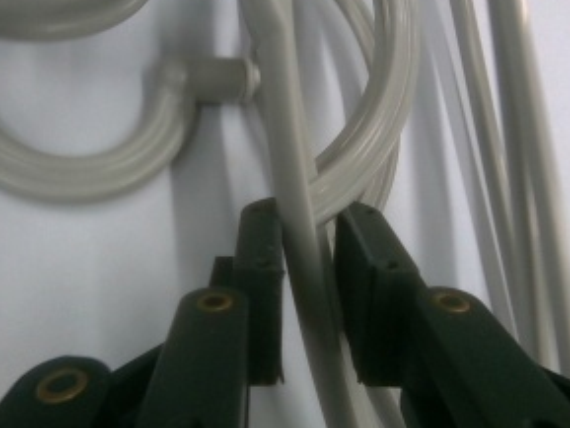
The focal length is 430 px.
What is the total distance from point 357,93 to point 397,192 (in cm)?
3.9

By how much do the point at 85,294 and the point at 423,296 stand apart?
8.0cm

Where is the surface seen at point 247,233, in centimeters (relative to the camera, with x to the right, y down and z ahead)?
(-0.8, 0.4, 8.5)

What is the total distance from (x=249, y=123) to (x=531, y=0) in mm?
192

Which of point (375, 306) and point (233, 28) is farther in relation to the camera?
point (233, 28)

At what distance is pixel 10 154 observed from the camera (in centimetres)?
10.0

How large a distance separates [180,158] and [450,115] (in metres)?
0.119

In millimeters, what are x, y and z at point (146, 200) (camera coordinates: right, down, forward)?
(-38, -4, 116)

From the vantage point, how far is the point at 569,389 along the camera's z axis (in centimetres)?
6.3

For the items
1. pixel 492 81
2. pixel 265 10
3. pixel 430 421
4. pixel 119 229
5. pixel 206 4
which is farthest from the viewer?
pixel 492 81

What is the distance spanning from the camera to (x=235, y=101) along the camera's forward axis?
5.09 inches

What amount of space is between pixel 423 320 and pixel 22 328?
8.8cm

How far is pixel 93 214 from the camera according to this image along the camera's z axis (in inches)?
4.28

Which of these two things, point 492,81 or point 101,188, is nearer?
point 101,188

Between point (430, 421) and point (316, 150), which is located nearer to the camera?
point (430, 421)

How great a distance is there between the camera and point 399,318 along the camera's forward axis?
76mm

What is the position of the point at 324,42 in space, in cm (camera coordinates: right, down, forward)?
(1.4, -6.3, 15.6)

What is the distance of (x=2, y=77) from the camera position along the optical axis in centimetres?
10.4

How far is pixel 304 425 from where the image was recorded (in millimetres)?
126

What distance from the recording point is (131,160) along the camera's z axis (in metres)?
0.113

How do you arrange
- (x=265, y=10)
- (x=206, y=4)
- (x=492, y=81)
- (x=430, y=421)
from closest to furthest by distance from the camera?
(x=430, y=421), (x=265, y=10), (x=206, y=4), (x=492, y=81)

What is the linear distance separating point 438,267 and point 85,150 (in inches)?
5.02

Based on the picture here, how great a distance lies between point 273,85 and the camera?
0.091 m
